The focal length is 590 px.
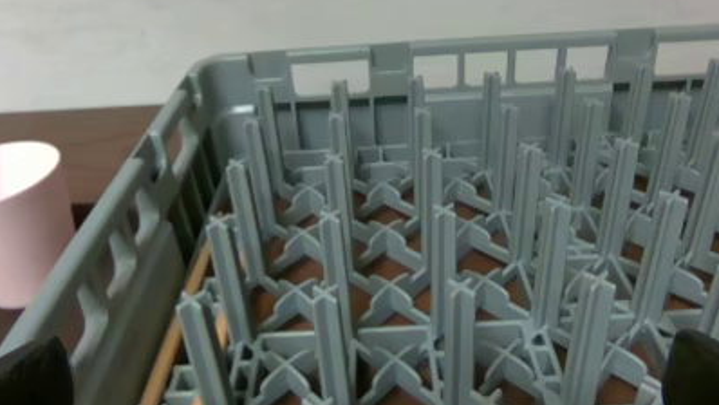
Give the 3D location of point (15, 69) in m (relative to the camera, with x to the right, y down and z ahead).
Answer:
(-0.363, -0.140, 0.612)

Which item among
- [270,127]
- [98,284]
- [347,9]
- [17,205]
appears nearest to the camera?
[98,284]

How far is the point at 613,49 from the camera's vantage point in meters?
0.444

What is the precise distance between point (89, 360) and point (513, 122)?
0.904 ft

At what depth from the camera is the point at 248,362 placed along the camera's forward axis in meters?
0.302

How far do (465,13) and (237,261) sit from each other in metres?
0.391

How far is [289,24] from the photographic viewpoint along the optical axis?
0.579m

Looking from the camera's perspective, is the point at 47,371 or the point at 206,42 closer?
the point at 47,371

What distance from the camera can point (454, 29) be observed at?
0.577 meters

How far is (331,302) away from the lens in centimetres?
22.6

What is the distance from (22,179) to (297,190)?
179mm

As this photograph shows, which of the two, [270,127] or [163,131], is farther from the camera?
[270,127]

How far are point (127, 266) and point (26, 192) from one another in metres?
0.084

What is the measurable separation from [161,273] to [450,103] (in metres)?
0.251

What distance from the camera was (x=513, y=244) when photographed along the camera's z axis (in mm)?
349

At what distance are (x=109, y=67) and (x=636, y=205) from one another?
51.8 centimetres

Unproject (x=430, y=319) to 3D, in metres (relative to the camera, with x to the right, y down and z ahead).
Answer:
(0.038, 0.061, 0.314)

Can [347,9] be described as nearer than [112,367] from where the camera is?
No

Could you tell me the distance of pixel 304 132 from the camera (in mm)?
475

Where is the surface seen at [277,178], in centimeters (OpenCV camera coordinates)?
(-6.1, -1.9, 43.9)

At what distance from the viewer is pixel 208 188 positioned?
42.7 centimetres

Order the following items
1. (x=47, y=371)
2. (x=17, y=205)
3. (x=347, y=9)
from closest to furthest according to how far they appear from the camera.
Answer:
(x=47, y=371)
(x=17, y=205)
(x=347, y=9)

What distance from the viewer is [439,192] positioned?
32.4 centimetres
